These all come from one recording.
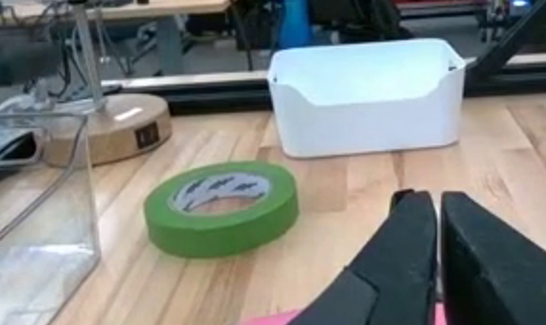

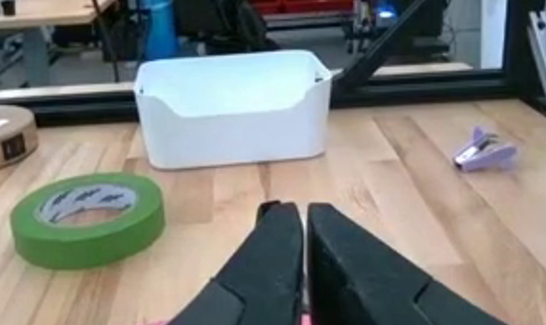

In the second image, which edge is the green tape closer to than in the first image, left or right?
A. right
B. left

B

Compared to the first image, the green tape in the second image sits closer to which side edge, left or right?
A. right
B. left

B

